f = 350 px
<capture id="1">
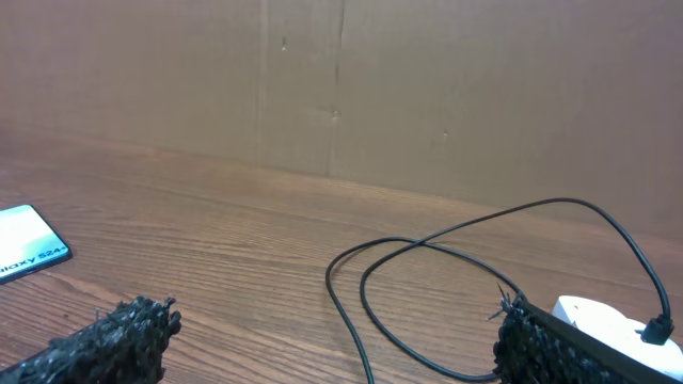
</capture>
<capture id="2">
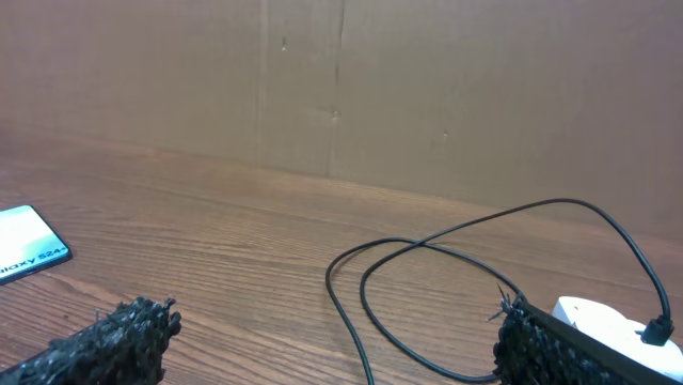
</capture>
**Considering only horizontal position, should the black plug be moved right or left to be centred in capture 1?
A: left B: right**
A

